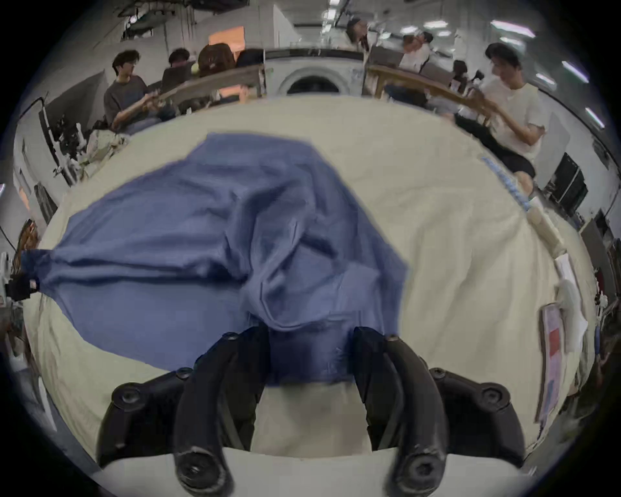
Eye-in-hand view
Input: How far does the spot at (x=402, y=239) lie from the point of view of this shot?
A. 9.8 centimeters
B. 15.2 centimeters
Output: B
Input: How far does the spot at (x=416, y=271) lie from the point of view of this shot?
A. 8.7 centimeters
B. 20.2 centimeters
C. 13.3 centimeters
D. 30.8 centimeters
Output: C
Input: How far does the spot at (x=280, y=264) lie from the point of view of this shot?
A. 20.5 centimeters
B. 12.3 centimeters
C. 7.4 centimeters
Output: B
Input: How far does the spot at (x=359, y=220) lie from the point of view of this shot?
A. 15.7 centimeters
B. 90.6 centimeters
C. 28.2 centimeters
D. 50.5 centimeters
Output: A
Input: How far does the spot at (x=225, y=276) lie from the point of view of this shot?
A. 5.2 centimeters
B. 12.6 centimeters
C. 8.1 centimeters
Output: B
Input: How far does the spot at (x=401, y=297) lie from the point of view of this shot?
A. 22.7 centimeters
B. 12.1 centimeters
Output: B
